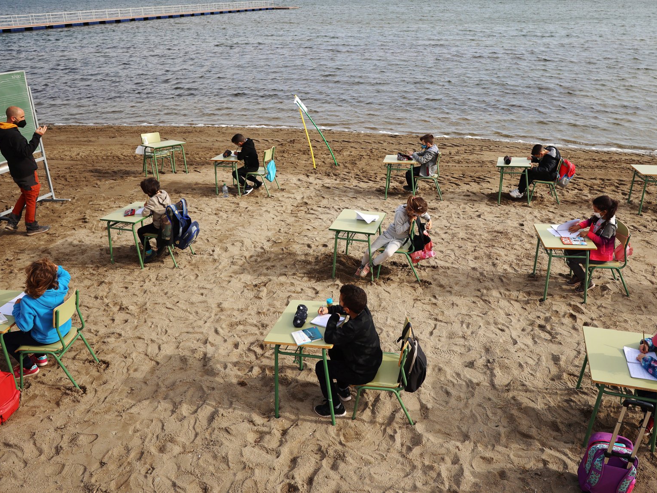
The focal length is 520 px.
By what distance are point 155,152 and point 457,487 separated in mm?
9482

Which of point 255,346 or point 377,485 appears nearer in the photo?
point 377,485

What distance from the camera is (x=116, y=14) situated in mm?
64391

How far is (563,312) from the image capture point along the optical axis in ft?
21.6

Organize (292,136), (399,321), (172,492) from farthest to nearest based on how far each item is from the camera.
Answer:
(292,136)
(399,321)
(172,492)

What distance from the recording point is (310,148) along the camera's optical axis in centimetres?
1305

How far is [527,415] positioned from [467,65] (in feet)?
91.4

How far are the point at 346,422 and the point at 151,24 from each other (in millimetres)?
61828

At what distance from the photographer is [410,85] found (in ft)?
80.4

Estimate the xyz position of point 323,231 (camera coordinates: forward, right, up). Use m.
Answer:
(8.73, -0.10, 0.25)

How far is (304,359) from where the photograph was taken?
18.4ft

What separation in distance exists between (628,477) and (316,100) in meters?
19.8

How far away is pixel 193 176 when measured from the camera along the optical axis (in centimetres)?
1163

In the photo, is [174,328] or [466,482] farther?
[174,328]

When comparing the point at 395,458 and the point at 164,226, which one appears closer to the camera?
the point at 395,458

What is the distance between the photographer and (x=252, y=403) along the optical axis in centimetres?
486

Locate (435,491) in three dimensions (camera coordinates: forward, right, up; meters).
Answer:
(4.01, 0.81, -1.87)

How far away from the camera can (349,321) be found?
4.33 meters

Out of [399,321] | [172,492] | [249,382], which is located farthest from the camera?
[399,321]

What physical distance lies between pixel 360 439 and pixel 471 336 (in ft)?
7.07

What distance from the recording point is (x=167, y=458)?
4156mm

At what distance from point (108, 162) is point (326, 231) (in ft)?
23.3

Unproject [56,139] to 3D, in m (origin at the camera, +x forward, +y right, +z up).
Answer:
(15.37, -8.41, 3.31)
